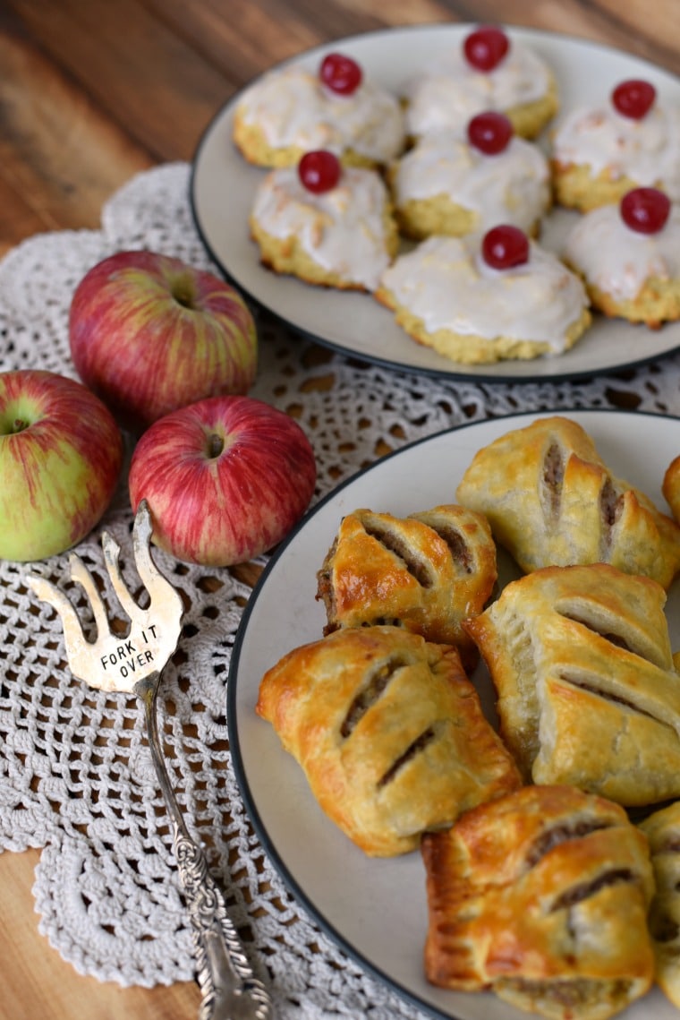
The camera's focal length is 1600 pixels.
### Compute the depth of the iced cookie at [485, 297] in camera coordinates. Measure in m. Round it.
0.62 metres

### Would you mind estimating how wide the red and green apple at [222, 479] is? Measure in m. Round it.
0.06 metres

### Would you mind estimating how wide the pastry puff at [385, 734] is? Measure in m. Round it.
0.07 metres

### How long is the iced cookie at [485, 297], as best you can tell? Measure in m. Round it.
0.08 metres

